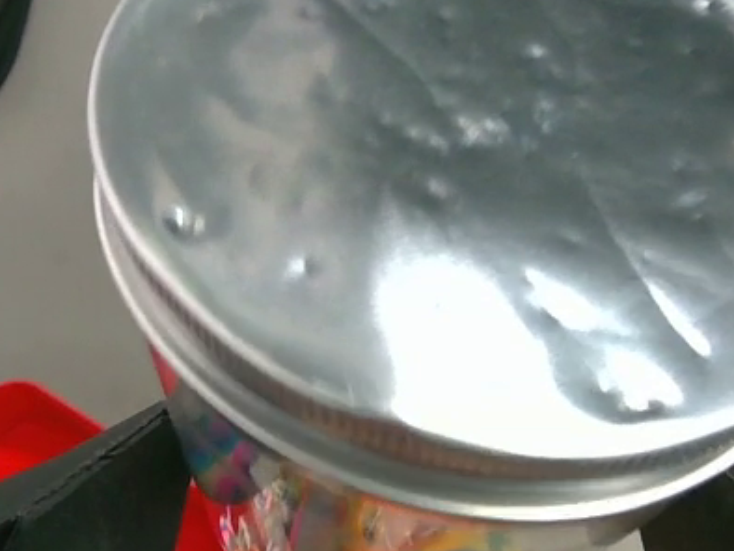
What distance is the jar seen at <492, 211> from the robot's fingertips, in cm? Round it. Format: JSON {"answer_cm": 9}
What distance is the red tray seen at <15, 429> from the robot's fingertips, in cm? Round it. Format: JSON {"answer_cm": 36}
